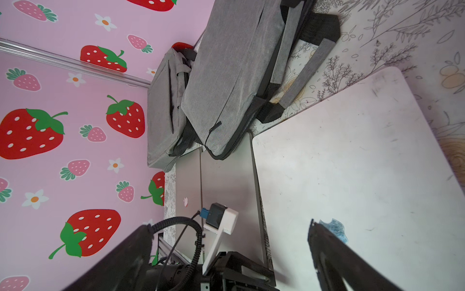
### If I want the fingers aimed exactly at the bag @ column 252, row 32, how do I shift them without going forward in cm? Round it. Write numbers in words.
right by four centimetres / up by twelve centimetres

### What's the approach distance from the fingertips to the bag @ column 252, row 32 in cm? Round it. Write numbers in words.
thirty centimetres

